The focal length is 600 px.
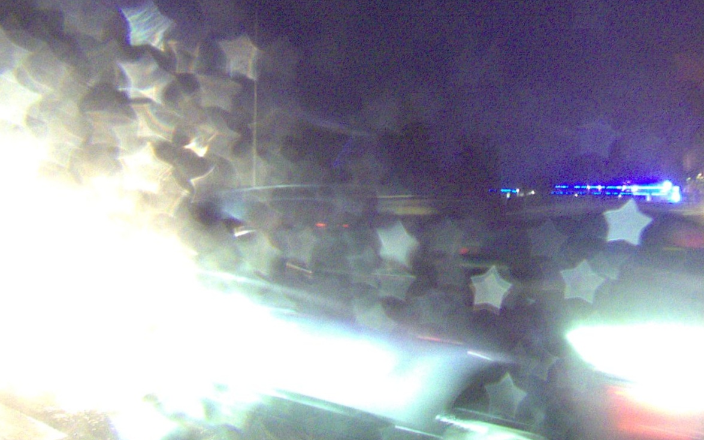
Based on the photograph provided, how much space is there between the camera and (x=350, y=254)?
438 centimetres

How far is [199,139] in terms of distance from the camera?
184ft

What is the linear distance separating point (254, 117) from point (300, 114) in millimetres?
31037

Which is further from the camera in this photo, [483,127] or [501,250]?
[483,127]

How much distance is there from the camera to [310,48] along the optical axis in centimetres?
220

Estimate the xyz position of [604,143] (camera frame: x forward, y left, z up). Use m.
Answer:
(59.88, -26.47, 7.74)

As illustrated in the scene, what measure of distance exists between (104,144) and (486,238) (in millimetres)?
64810

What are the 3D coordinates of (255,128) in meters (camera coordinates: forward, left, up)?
(20.17, 3.14, 2.95)

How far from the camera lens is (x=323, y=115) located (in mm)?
50948

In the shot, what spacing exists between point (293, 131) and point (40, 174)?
109 feet

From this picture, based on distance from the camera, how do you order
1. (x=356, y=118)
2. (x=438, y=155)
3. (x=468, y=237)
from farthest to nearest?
1. (x=356, y=118)
2. (x=438, y=155)
3. (x=468, y=237)

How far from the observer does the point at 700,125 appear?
3076 cm

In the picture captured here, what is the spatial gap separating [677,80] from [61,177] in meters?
59.0

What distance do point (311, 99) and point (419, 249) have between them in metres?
47.9

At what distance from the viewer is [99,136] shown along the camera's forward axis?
6610cm

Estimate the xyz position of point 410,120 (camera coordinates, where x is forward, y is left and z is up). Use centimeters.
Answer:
(4293, -426, 699)

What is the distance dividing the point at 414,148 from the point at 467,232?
38.9 metres

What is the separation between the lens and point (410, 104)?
144ft

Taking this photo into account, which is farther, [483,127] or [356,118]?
[356,118]

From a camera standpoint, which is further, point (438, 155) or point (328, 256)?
point (438, 155)

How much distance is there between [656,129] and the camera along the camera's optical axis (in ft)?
101

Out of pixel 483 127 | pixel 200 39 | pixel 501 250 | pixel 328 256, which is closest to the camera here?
pixel 200 39

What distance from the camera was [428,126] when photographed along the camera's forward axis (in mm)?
44162
